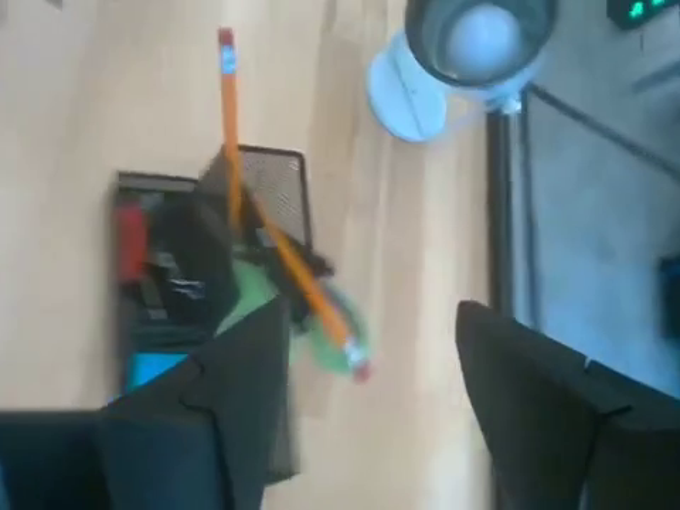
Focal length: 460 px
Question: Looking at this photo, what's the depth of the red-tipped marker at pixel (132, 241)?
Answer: roughly 28.6 cm

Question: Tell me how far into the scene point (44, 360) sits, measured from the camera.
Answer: roughly 27.2 cm

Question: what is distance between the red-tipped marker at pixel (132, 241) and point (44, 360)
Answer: roughly 8.7 cm

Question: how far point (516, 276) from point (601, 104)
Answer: roughly 235.7 cm

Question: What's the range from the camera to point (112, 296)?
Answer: roughly 29.8 cm

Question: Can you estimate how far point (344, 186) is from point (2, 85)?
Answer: roughly 26.2 cm

